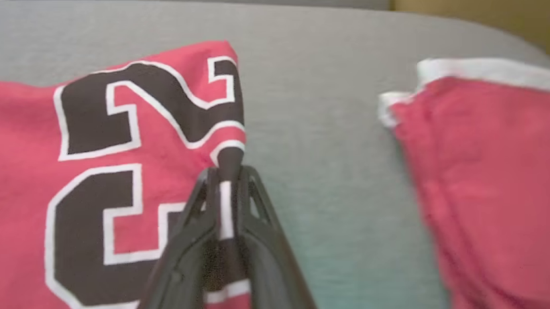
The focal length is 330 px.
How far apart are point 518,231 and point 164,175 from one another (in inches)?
5.85

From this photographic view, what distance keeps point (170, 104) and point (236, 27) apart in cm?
15.2

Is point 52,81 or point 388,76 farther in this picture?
point 388,76

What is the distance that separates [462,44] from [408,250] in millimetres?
208

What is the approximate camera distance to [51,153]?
0.13 metres

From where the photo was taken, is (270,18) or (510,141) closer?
(510,141)

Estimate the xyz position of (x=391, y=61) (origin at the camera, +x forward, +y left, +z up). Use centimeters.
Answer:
(25.4, -8.3, 6.8)

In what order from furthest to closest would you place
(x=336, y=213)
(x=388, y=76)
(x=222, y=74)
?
(x=388, y=76) → (x=336, y=213) → (x=222, y=74)

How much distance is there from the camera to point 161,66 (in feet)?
0.45

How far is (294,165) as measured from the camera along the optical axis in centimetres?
18.1

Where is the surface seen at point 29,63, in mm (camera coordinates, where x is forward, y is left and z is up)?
(202, 168, 63)

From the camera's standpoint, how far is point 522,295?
5.13 inches

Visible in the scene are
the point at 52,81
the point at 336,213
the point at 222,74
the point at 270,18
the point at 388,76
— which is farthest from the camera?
the point at 270,18

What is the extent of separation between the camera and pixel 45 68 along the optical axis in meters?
0.20

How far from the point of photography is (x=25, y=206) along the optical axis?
0.12m

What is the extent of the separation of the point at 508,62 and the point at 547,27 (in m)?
0.32

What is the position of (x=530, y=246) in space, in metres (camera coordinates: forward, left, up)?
(0.147, -0.103, -0.037)

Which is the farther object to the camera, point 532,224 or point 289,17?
point 289,17

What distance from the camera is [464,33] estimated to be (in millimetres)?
310

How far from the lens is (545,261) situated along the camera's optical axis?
0.470 feet

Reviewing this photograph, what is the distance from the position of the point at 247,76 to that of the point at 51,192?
139 mm

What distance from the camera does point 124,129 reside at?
0.443ft

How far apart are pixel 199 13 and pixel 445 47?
0.20 m
